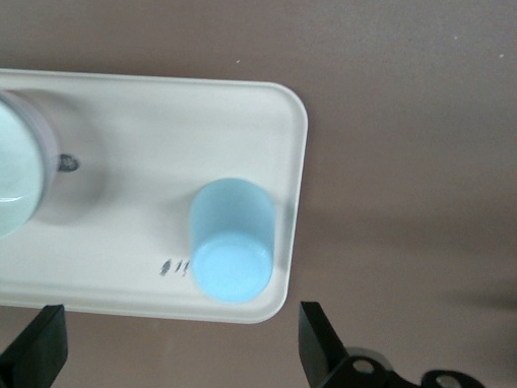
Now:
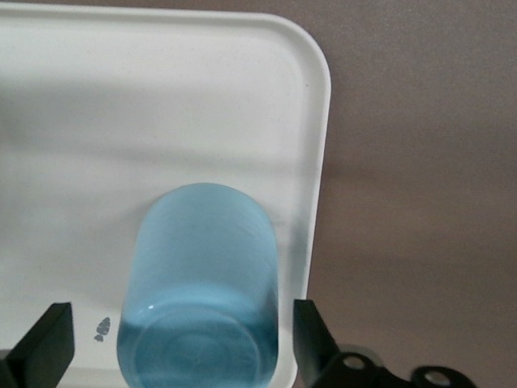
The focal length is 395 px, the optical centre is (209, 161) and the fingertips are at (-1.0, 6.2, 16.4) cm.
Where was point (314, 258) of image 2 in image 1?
[298, 224]
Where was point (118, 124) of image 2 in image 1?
[179, 144]
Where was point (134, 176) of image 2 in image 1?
[188, 174]
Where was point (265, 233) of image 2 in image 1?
[267, 208]
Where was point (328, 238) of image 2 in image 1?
[308, 212]
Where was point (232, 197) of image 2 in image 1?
[247, 186]
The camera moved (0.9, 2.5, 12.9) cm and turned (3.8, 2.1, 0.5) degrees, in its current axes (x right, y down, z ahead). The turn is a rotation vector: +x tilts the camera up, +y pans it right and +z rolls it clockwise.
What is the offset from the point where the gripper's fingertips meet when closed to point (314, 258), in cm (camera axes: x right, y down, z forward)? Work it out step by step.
Same point in image 1: (298, 224)
Lens distortion: small
Corrected for the turn = (298, 224) rotated by (-3.8, -2.1, -0.5) degrees = (285, 250)
Disparity in x = 285 - 314 = -29 px
Pixels from centre = 285 - 209 = 76 px
Depth = (focal length × move right - pixels from centre × move ahead) / disparity = (395 × 0.9 - 76 × 12.9) / (-29) = (355.5 - 980.4) / (-29) = -624.9 / (-29) = 21.5 cm
Right of the camera = (x - centre x) × depth / focal length = (314 - 209) × 21.5 / 395 = 5.7 cm
Down from the camera = (y - centre y) × depth / focal length = (258 - 161) × 21.5 / 395 = 5.3 cm
From the fingertips = (right, down, depth) - fingertips = (5.7, 5.3, 21.5) - (-1.0, 6.2, 16.4) = (6.7, -0.9, 5.1) cm
Between the fingers? no
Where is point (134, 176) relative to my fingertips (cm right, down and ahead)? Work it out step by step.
Same point in image 1: (188, 174)
Lens distortion: small
Corrected for the turn = (188, 174) rotated by (-3.8, -2.1, -0.5) degrees = (174, 201)
Disparity in x = 174 - 134 = 40 px
Pixels from centre = 174 - 209 = -35 px
Depth = (focal length × move right - pixels from centre × move ahead) / disparity = (395 × 0.9 - (-35) × 12.9) / 40 = (355.5 - (-451.5)) / 40 = 807 / 40 = 20.2 cm
Right of the camera = (x - centre x) × depth / focal length = (134 - 209) × 20.2 / 395 = -3.8 cm
Down from the camera = (y - centre y) × depth / focal length = (176 - 161) × 20.2 / 395 = 0.8 cm
From the fingertips = (right, down, depth) - fingertips = (-3.8, 0.8, 20.2) - (-1.0, 6.2, 16.4) = (-2.8, -5.4, 3.8) cm
Between the fingers? no
